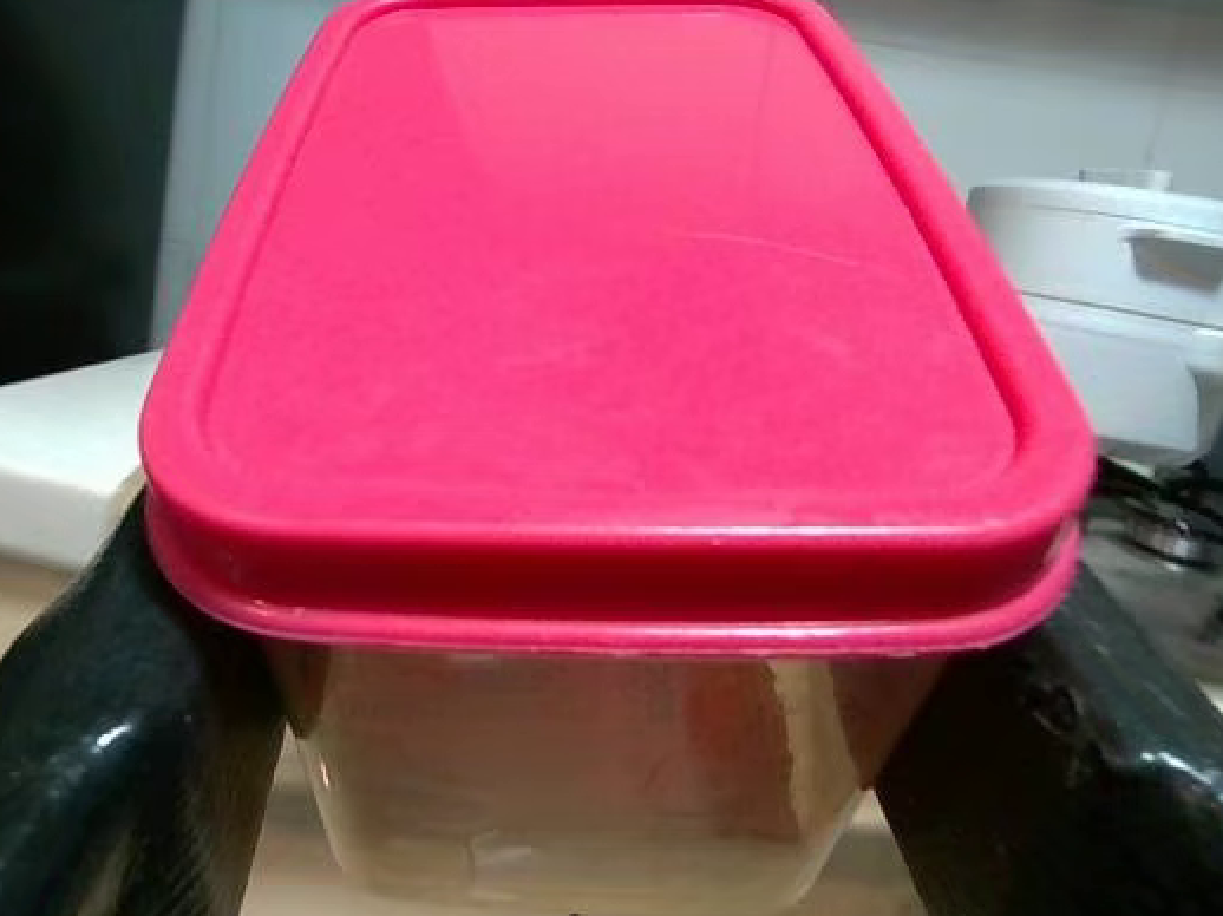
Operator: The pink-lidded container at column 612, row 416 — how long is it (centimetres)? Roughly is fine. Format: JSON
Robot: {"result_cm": 10}
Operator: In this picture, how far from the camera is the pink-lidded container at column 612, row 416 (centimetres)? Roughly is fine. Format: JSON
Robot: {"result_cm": 6}
